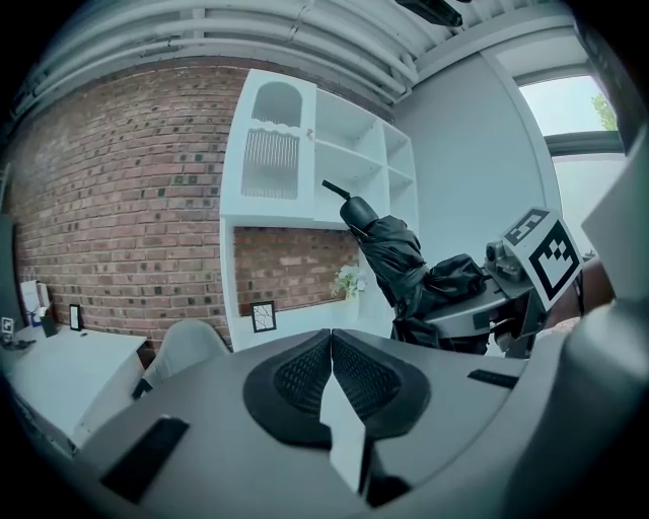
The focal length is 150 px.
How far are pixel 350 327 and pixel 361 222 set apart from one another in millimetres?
668

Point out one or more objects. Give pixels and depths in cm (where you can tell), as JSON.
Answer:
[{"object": "wall", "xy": [122, 233]}, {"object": "shelf", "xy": [345, 160], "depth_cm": 65.9}]

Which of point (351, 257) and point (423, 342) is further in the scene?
point (351, 257)

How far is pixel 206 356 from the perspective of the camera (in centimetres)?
55.1

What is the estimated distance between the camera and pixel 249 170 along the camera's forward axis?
40.7cm

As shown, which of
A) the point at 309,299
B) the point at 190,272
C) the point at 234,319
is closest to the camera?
the point at 234,319

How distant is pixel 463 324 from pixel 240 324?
77.3 centimetres

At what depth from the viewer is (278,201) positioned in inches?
17.87

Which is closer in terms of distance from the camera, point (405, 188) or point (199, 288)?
point (199, 288)

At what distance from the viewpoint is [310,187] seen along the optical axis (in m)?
0.501

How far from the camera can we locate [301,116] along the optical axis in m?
0.459

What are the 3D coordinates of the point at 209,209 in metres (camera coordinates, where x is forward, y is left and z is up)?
(0.597, 0.559, 0.225)

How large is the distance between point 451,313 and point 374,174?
0.816 meters

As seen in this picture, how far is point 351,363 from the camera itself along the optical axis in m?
0.083

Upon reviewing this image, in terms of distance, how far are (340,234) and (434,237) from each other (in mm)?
742

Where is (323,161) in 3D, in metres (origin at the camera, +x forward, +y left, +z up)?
(0.668, 0.023, 0.461)

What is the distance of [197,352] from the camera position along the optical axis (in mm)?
533

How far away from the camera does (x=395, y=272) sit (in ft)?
0.537
